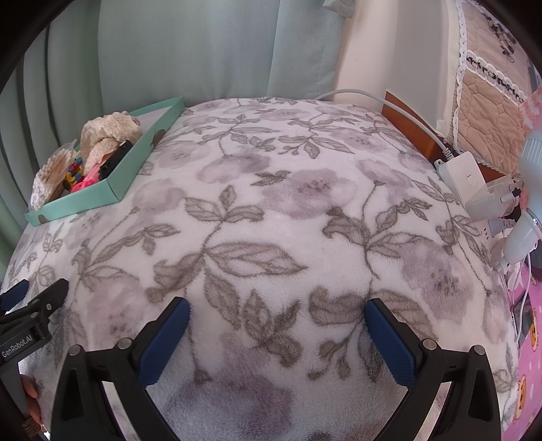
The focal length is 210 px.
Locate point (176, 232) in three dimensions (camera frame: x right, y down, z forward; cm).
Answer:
(-7.3, -0.5, 14.0)

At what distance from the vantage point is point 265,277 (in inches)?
4.66

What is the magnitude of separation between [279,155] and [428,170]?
0.189m

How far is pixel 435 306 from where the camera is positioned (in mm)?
100

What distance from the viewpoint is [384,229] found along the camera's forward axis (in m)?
0.140

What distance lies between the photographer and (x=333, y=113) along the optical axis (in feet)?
0.970

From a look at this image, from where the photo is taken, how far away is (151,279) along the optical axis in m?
0.116

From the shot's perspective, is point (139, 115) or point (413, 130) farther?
point (139, 115)

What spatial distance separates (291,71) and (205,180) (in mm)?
299

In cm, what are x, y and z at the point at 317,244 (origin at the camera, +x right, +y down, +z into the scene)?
(2.7, 0.3, 13.2)

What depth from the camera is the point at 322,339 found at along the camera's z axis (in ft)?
0.313

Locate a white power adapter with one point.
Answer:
(464, 179)

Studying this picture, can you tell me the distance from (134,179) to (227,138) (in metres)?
0.123

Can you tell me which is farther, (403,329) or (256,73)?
(256,73)

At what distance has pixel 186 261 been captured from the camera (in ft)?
0.411

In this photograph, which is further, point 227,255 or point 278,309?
point 227,255

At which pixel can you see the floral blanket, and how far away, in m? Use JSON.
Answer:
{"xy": [271, 210], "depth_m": 0.152}

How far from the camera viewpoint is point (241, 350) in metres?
0.092

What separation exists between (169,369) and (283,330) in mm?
66
